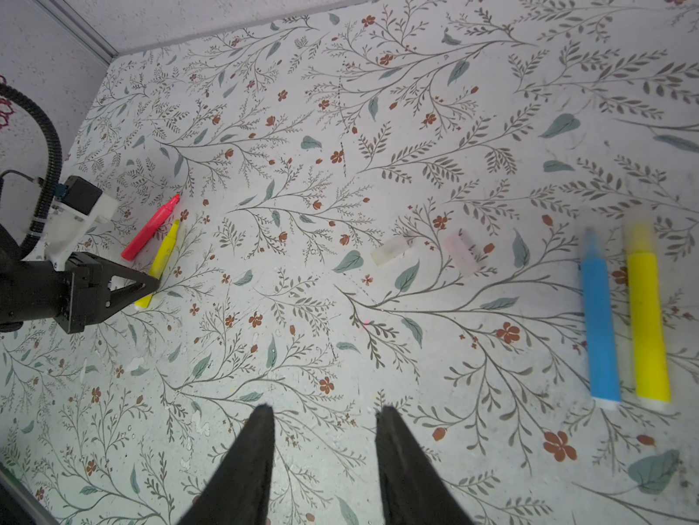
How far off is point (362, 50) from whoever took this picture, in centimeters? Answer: 37.9 centimeters
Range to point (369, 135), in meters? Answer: 0.341 meters
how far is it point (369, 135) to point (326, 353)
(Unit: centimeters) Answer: 23.2 centimeters
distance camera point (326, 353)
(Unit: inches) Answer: 11.4 inches
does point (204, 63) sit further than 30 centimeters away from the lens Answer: Yes
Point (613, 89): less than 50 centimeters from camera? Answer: Yes
